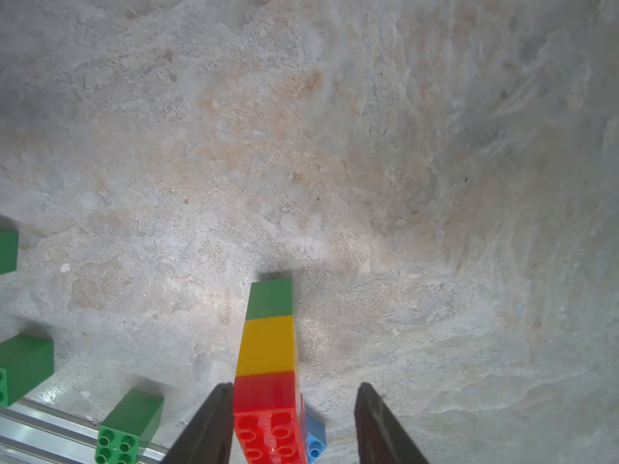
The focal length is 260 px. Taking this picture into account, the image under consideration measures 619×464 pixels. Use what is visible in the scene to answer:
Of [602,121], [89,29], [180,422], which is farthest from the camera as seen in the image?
[180,422]

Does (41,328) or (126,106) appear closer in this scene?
(126,106)

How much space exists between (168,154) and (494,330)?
0.964 ft

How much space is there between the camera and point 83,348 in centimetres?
21.4

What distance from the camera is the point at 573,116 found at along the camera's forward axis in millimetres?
205

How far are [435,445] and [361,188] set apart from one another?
8.91 inches

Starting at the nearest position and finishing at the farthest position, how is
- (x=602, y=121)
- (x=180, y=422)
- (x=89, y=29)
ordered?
1. (x=89, y=29)
2. (x=602, y=121)
3. (x=180, y=422)

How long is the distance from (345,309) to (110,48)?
255 millimetres

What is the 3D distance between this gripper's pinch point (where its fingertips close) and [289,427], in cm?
5.5

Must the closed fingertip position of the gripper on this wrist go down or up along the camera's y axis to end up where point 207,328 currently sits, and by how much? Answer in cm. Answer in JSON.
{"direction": "down", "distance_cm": 2.2}

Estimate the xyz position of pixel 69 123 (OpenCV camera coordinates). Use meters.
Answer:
(-0.182, -0.077, 0.190)

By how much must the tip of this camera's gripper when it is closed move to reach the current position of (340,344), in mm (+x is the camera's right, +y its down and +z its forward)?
(31, 35, 128)

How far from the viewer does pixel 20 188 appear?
19.4cm

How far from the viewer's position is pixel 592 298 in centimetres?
22.4

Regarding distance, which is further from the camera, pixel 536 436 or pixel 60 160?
pixel 536 436

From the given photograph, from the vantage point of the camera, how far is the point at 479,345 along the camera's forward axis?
0.226m

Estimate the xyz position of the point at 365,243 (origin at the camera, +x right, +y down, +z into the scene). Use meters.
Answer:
(0.044, 0.009, 0.211)

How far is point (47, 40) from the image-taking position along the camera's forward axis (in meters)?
0.182

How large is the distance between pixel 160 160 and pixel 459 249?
0.242m

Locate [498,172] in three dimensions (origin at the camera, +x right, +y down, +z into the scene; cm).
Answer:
(14.0, -4.1, 20.8)

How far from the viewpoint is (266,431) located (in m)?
0.129

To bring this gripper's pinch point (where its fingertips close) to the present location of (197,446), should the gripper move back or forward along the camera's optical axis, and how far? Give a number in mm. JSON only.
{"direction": "back", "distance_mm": 31}

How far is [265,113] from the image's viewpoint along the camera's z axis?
0.195m

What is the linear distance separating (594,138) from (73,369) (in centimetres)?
45.6

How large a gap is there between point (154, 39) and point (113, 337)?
0.734 ft

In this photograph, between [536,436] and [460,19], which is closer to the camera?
[460,19]

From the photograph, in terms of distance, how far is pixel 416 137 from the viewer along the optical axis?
0.662ft
